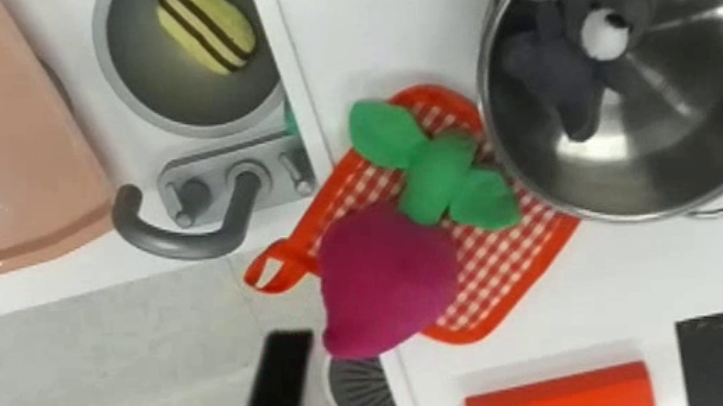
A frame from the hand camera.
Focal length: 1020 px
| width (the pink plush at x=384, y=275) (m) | 0.059 |
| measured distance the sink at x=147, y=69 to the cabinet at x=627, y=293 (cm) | 49.4 |
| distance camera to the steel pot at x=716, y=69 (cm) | 40.1 |
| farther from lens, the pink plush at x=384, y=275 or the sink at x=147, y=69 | sink |
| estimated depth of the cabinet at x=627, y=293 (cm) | 48.0 |
